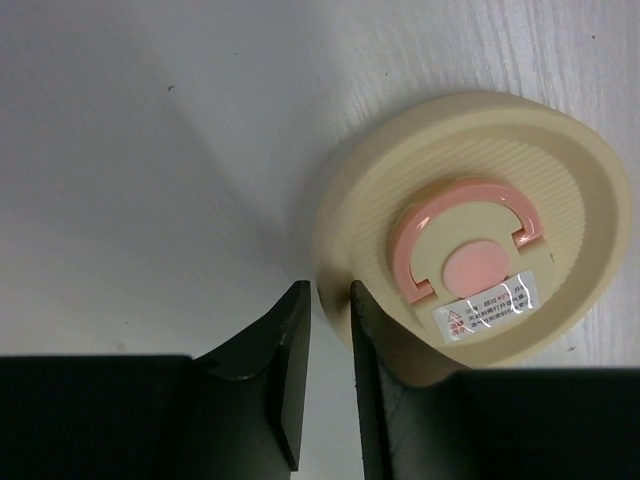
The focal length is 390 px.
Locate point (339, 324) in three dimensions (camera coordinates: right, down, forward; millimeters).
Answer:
(5, 32, 148)

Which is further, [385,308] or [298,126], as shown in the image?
[385,308]

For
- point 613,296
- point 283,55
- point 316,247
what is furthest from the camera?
point 613,296

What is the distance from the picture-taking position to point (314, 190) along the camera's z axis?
14.0 centimetres

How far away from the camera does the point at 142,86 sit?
0.119m

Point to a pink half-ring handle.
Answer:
(470, 195)

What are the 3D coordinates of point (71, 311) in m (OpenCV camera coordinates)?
(-0.103, 0.029, 0.157)

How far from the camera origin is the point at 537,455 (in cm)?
2.9

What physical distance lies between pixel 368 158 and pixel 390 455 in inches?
3.35

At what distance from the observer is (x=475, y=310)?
0.485 ft

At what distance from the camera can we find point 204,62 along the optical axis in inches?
4.60

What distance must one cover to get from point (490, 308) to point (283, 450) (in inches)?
3.92

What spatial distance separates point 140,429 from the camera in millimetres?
31

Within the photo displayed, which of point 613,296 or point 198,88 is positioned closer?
point 198,88

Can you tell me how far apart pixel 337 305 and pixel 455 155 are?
2.61 inches

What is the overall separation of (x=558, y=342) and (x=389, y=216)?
0.404 ft

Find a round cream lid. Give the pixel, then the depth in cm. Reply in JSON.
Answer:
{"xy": [500, 160], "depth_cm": 12.4}

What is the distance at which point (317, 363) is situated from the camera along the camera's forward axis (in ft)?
0.599

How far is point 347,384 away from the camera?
192mm
